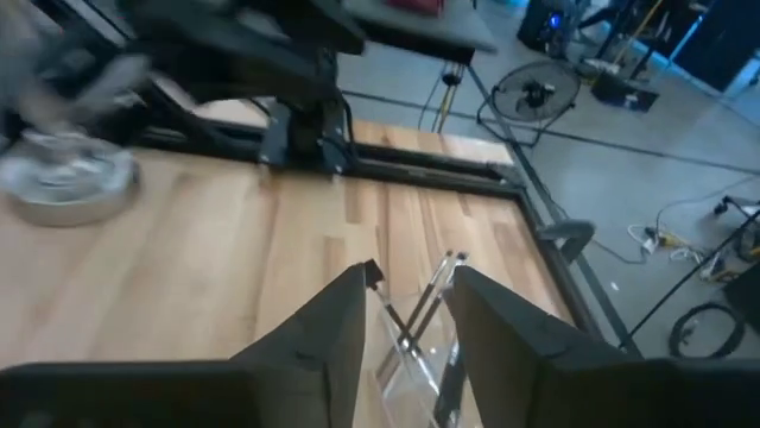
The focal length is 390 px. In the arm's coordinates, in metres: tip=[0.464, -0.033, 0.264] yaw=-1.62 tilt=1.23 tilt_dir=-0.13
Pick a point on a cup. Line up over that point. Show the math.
Cup: pixel (418, 356)
Spot straight below the gripper: below the picture
Gap right in the picture ≈ 0.095 m
Gap up in the picture ≈ 0.140 m
Picture right, in the arm's axes = (cos(yaw), sin(yaw)) = (cos(-1.62), sin(-1.62)) = (-0.049, -0.999)
Picture up, in the arm's axes = (-sin(yaw), cos(yaw)) = (0.999, -0.049)
Move = gap right × picture right + gap up × picture up = 0.095 × (-0.049, -0.999) + 0.140 × (0.999, -0.049) = (0.135, -0.102) m
Goal = tip + move = (0.464, -0.033) + (0.135, -0.102) = (0.599, -0.135) m
Length of the move = √(0.135² + (-0.102)²) = 0.169 m
Lined up already (within 0.02 m)? 0.169 ≥ 0.02, so no
